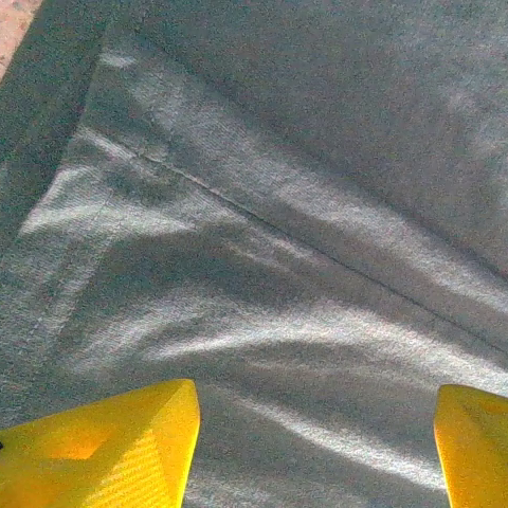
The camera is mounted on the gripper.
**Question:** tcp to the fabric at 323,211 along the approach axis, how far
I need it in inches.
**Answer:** 2.4

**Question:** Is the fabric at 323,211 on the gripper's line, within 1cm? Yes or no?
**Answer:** no

